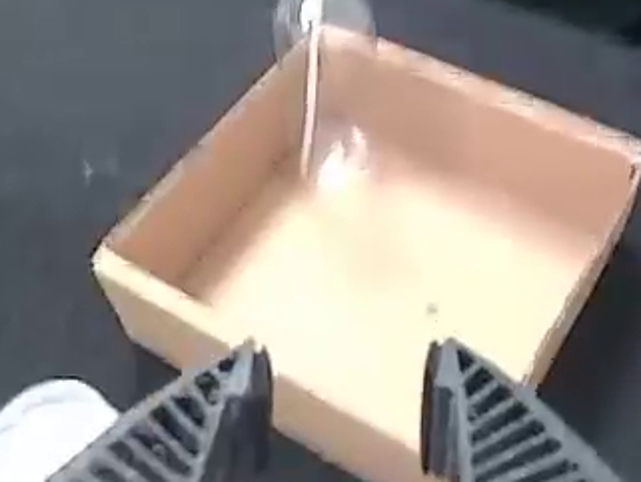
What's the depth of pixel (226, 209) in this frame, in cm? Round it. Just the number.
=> 38
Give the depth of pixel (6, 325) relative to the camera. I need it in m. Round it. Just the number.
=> 0.37
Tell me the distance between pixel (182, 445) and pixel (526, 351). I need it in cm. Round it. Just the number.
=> 25
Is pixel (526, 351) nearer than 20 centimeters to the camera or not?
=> no
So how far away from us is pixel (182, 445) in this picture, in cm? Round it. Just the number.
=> 12
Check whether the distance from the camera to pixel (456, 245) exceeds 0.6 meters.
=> no
